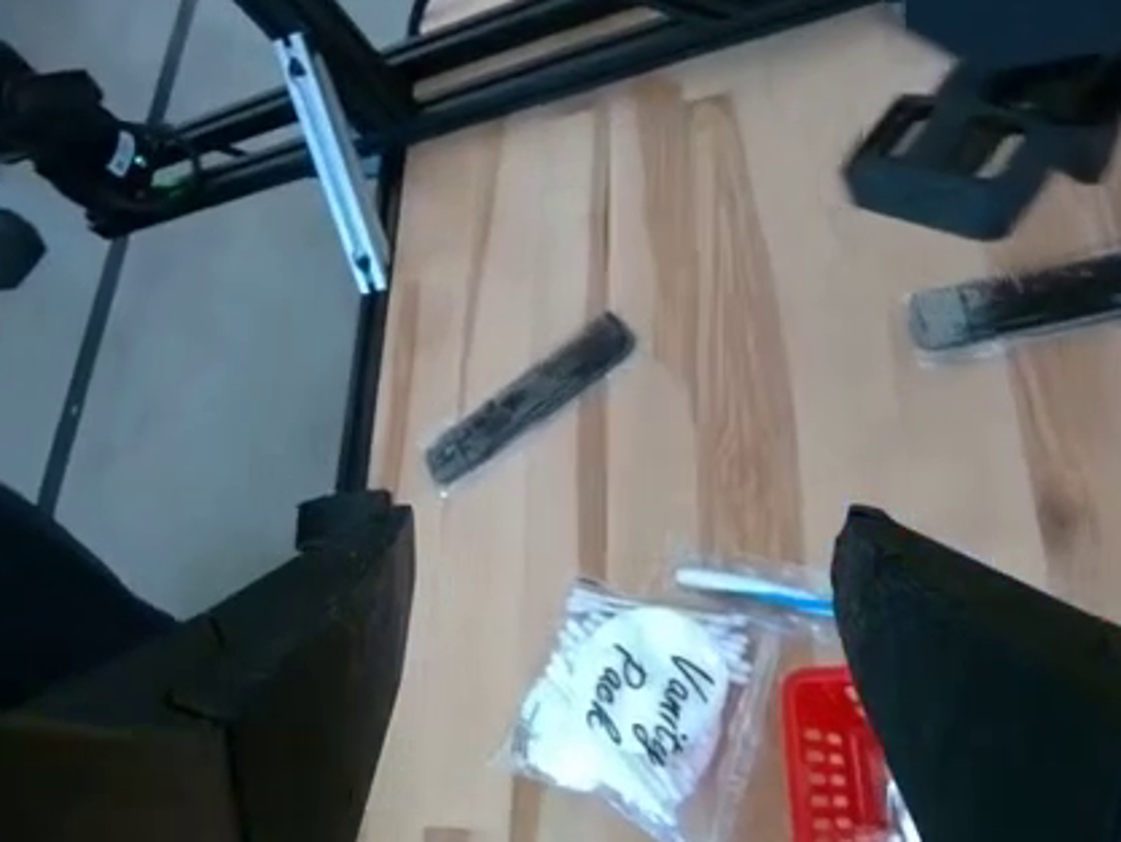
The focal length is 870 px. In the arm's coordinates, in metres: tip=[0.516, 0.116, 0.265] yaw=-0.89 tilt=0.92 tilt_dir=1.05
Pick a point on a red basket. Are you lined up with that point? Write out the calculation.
Red basket: pixel (837, 765)
Going straight down, the gripper lands at: (879, 744)
Offset right in the image: about -0.014 m
Offset up in the image: about -0.008 m
Image right, in the arm's axes = (cos(yaw), sin(yaw)) = (cos(-0.89), sin(-0.89)) = (0.629, -0.777)
Image up, in the arm's axes = (-sin(yaw), cos(yaw)) = (0.777, 0.629)
Move = offset right * image right + offset up * image up = -0.014 * (0.629, -0.777) + (-0.008) * (0.777, 0.629) = (-0.015, 0.006) m
New position = tip + move = (0.516, 0.116) + (-0.015, 0.006) = (0.501, 0.122) m
Distance to move = sqrt((-0.015)^2 + 0.006^2) = 0.016 m
Lined up (within 0.02 m)? 0.016 < 0.02, so yes
